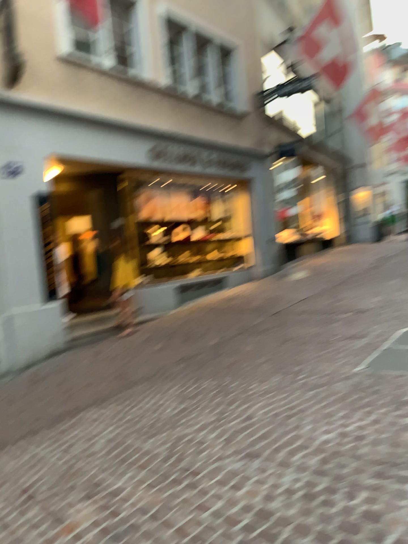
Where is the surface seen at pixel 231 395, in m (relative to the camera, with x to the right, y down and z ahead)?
(0.25, 1.13, 3.96)

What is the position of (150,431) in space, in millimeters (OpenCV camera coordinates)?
(-411, 1303, 3568)

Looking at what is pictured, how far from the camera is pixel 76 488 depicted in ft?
9.48

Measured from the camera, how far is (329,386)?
3643 millimetres

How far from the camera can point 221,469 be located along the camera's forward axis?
2721mm

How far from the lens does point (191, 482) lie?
8.71 feet

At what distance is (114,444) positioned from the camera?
3469mm

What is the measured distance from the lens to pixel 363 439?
270 cm

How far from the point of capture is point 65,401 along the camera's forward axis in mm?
4816

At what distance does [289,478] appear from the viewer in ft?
8.11

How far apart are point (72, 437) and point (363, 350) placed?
278 centimetres

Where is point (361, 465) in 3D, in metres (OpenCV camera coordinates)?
(0.86, 1.08, 2.45)

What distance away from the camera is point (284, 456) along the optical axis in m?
2.70

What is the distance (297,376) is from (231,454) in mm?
1371
